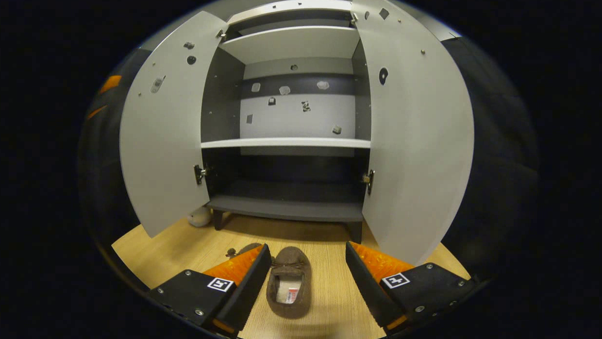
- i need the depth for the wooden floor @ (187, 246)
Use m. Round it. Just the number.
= 0.35
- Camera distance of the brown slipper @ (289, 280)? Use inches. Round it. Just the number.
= 10
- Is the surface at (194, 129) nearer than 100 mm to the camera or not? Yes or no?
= no
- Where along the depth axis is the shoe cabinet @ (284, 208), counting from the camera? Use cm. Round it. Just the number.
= 43
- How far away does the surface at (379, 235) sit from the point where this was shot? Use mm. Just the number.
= 266
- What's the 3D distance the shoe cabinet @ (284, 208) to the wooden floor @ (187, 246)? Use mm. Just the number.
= 381
